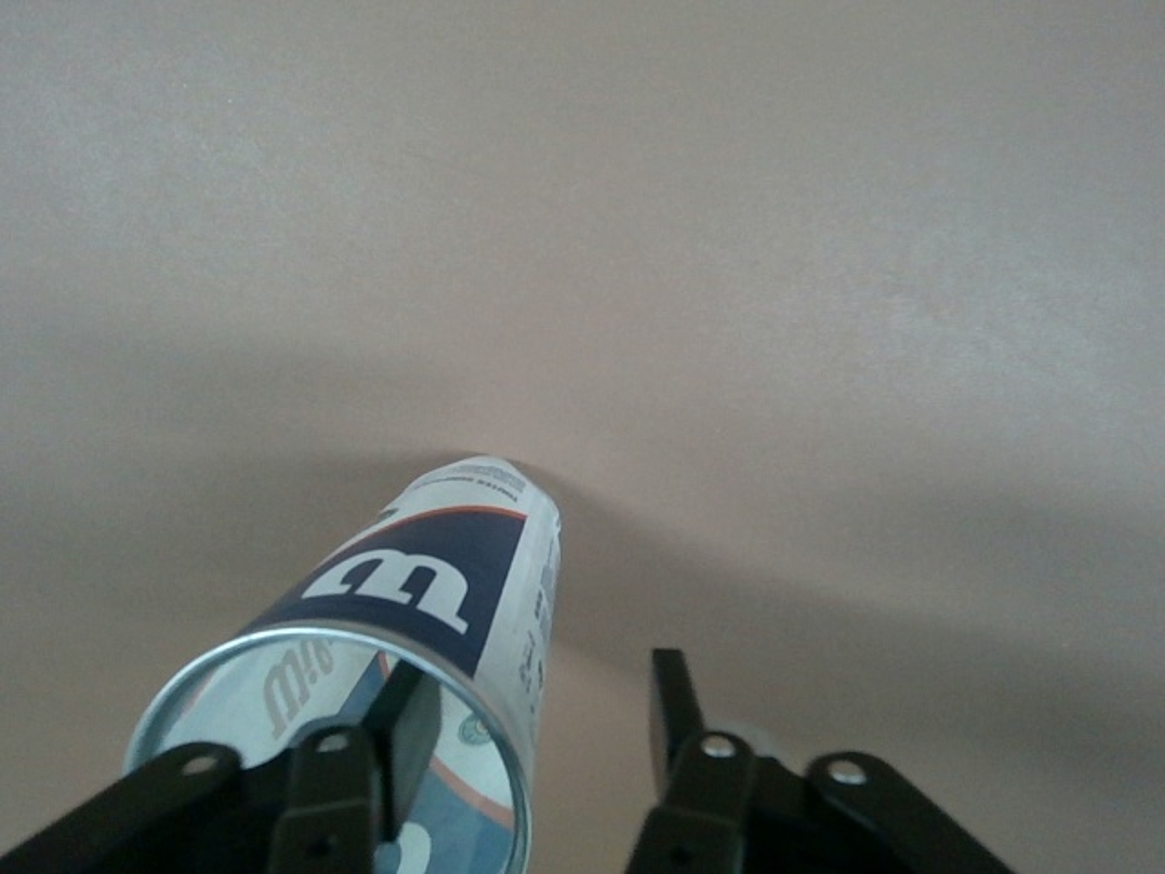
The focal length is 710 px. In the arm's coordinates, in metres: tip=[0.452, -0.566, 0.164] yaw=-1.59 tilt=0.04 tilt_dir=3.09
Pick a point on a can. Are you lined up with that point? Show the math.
Can: pixel (443, 587)
Spot straight below the gripper: (543, 711)
Offset right in the image ≈ -0.023 m
Offset up in the image ≈ 0.030 m
Image right, in the arm's axes = (cos(yaw), sin(yaw)) = (cos(-1.59), sin(-1.59)) = (-0.019, -1.000)
Image up, in the arm's axes = (-sin(yaw), cos(yaw)) = (1.000, -0.019)
Move = offset right × image right + offset up × image up = -0.023 × (-0.019, -1.000) + 0.030 × (1.000, -0.019) = (0.030, 0.022) m
Goal = tip + move = (0.452, -0.566) + (0.030, 0.022) = (0.482, -0.544) m
Distance to move = √(0.030² + 0.022²) = 0.037 m
Lined up (within 0.02 m)? 0.037 ≥ 0.02, so no
